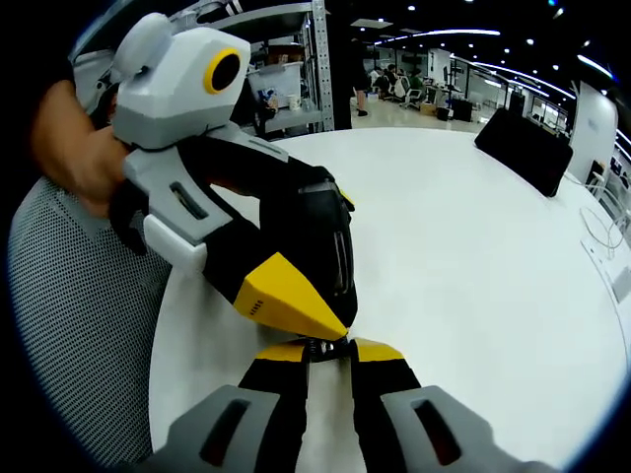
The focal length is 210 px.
Question: How far off is the point at x=157, y=178 from whoever took this picture?
a: 4 cm
b: 28 cm
c: 7 cm
d: 14 cm
Answer: c

Question: Which of these is closer to the viewer: the point at x=389, y=123 or the point at x=314, y=331?
a: the point at x=389, y=123
b: the point at x=314, y=331
Answer: b

Question: What's the distance from my viewpoint to the point at x=202, y=255?
a: 7 cm
b: 3 cm
Answer: a

